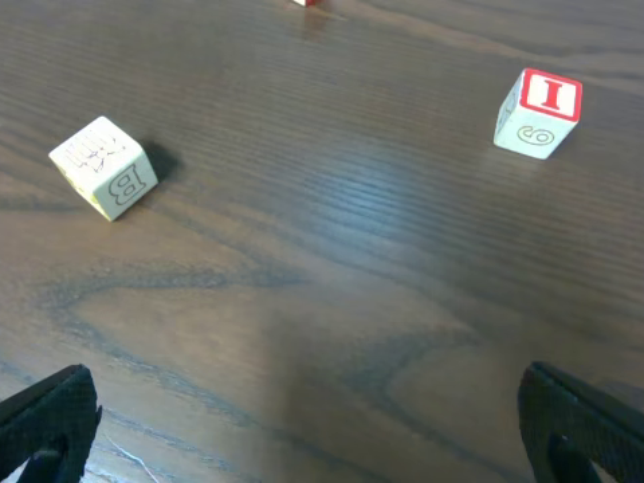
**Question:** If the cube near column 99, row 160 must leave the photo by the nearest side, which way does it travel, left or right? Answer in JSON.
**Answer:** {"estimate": "left"}

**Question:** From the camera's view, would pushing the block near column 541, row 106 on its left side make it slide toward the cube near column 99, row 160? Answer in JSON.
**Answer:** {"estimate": "no"}

